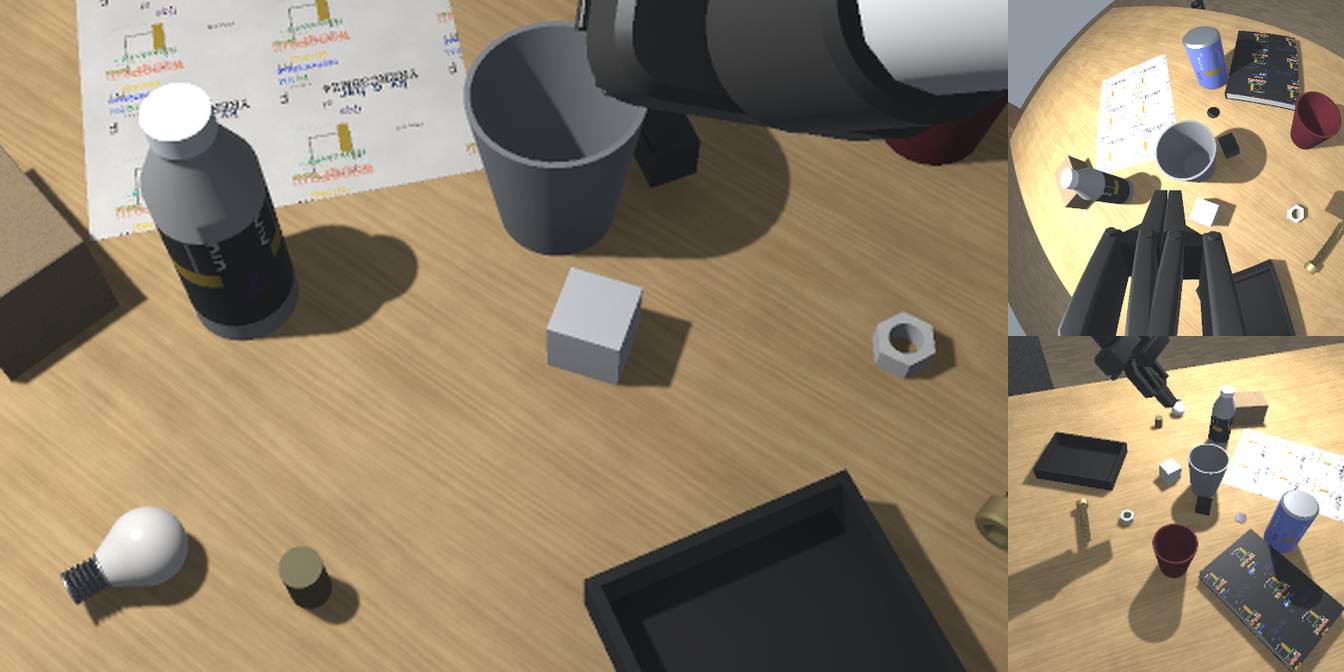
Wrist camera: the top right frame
Question: The coin at (1213, 112): more than 20 cm from the lens or not?
Answer: Yes

Question: Would you say the point at (1302, 251) sits under 10 cm away from the camera?
Answer: No

Question: Given the cup at (1186, 151) and the cube at (1204, 212), return the one closer to the camera.
Answer: cube

Question: the camera and the bottle at (1097, 185) less than 40 cm apart?
Answer: Yes

Question: Need the closer of the block at (1229, 145) and the point at (1017, 139) to the camera.
Answer: block at (1229, 145)

Question: Give the depth of the point at (1284, 163) relative to the camera. (in cm)
Answer: 27.4

Question: Which sits in front relative to the camera, the nut at (1298, 217) or the point at (1139, 195)?
Answer: nut at (1298, 217)

Question: From where the camera is, is the tray at (1263, 308) the more distant one compared to the point at (1164, 63)?
Answer: No

